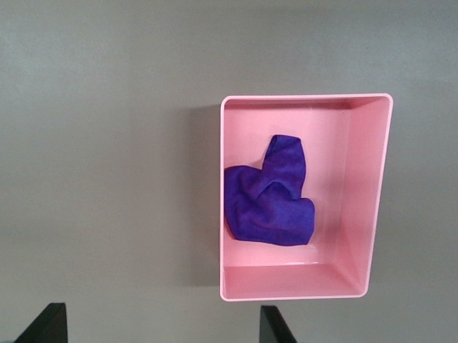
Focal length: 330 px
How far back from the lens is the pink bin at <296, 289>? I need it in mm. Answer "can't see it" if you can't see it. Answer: 551 millimeters
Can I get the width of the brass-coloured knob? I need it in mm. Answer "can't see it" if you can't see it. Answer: can't see it
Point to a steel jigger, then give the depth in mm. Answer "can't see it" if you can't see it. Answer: can't see it
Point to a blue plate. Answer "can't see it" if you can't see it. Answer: can't see it
